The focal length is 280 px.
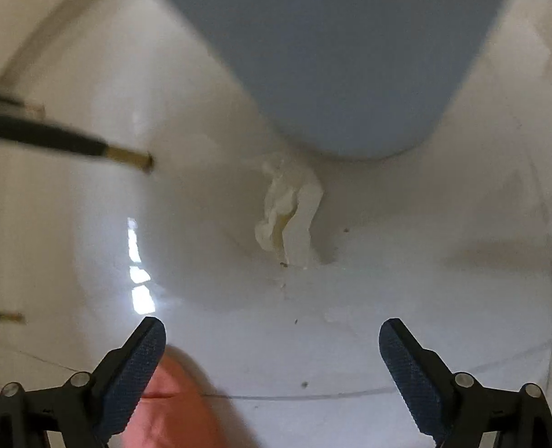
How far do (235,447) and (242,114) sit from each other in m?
0.34

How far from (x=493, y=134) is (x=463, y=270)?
0.420ft

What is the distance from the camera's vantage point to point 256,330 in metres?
0.23

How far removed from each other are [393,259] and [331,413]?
147mm

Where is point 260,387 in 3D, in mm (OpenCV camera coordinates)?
(-14, 149, 225)

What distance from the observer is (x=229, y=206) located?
25.6 cm

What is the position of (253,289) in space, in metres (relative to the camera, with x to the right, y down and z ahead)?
(-0.019, 0.057, 0.239)

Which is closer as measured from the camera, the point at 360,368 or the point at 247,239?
the point at 360,368

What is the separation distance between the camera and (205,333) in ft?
0.81

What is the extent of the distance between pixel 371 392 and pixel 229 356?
0.436 ft

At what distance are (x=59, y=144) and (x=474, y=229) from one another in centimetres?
36.5

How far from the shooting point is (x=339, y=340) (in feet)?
0.70

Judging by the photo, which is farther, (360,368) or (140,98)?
(140,98)

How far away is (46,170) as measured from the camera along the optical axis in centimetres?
37.1

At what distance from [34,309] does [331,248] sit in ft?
1.71

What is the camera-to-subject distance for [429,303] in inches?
7.56

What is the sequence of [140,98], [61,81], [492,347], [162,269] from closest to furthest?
[492,347] < [162,269] < [140,98] < [61,81]

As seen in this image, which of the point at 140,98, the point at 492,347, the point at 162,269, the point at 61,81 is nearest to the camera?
the point at 492,347

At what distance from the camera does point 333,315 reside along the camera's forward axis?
0.711ft

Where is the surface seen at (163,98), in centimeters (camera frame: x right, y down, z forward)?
(-13.4, -15.4, 29.6)

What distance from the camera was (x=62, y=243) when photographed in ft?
1.09

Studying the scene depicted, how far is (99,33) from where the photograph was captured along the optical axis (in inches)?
15.51

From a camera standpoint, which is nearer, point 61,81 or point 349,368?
point 349,368
